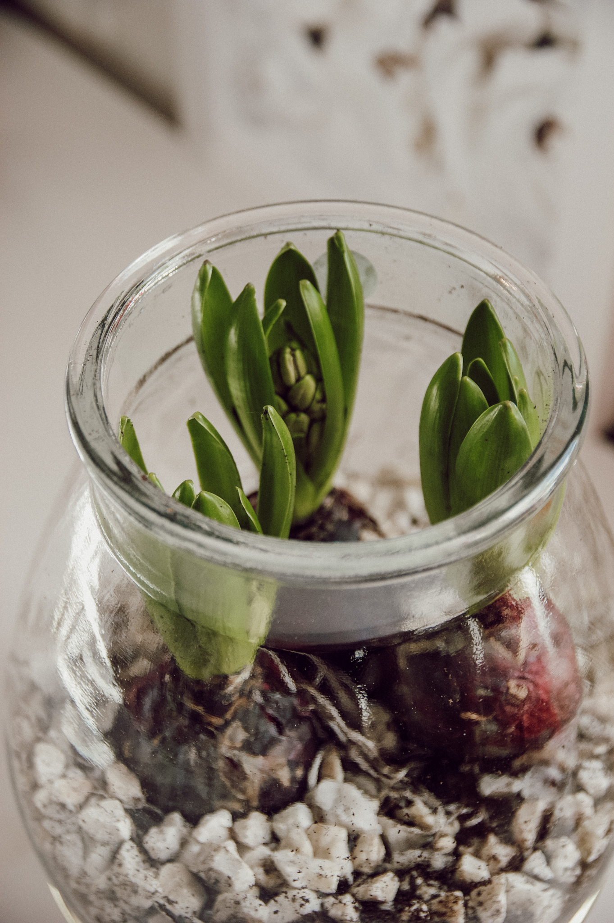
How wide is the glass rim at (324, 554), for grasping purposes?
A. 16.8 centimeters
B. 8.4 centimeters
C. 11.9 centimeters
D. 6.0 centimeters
C
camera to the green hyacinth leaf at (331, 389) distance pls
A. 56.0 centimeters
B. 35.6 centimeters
B
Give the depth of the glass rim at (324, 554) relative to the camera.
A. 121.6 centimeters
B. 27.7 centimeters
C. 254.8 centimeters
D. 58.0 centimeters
B
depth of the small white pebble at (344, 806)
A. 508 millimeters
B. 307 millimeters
B
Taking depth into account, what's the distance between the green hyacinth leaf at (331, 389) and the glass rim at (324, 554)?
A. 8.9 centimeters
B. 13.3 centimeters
A
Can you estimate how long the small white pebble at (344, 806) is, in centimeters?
1.9 centimeters
